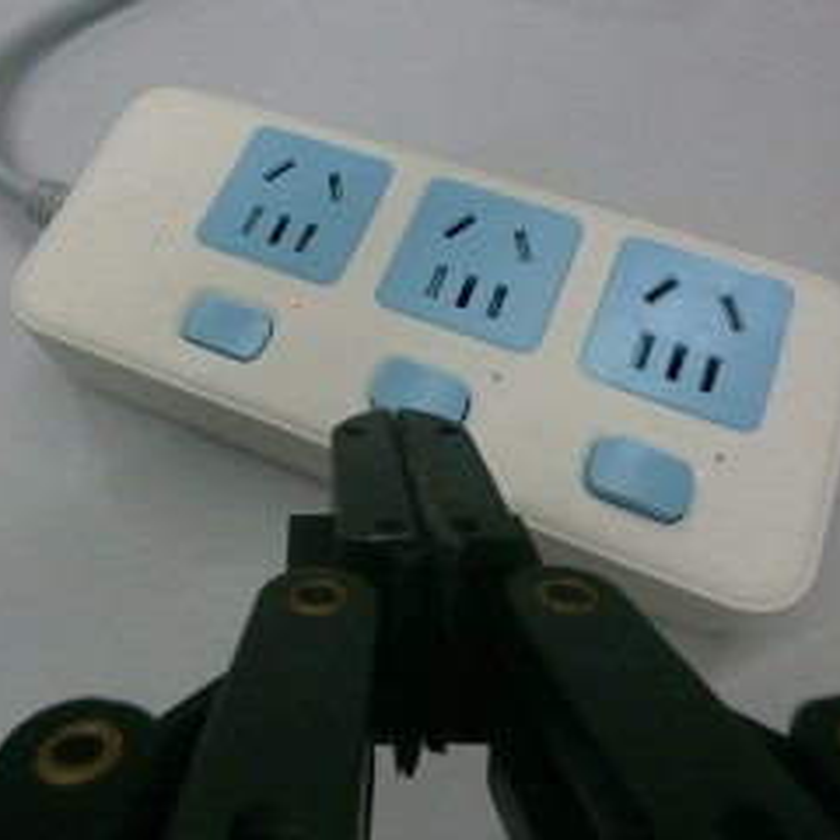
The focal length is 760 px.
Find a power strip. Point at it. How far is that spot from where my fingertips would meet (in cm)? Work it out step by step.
Where the fingertips would meet: at (397, 471), depth ≈ 11.4 cm
Power strip: at (285, 274), depth ≈ 15.9 cm
Ahead = object depth − fingertip depth = 15.9 − 11.4 = 4.5 cm
Right of the fingertips ≈ -2.0 cm
Down from the fingertips ≈ -3.8 cm
Total distance = √(ahead² + right² + down²) = √(4.5² + (-2.0)² + (-3.8)²) = 6.2 cm
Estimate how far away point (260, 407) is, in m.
0.149
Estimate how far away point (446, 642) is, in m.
0.078
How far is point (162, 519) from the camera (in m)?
0.172
